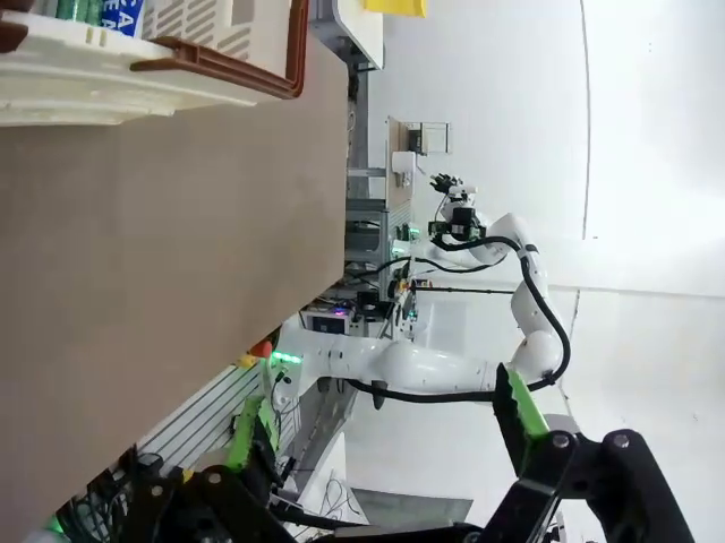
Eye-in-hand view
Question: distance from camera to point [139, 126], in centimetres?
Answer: ~36.8 centimetres

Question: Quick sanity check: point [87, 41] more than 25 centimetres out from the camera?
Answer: no

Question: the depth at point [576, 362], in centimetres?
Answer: ~404.5 centimetres

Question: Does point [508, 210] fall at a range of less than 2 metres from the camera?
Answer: no

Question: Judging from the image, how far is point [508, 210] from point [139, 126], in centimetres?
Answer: ~388.0 centimetres

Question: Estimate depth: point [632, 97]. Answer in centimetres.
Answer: ~301.4 centimetres

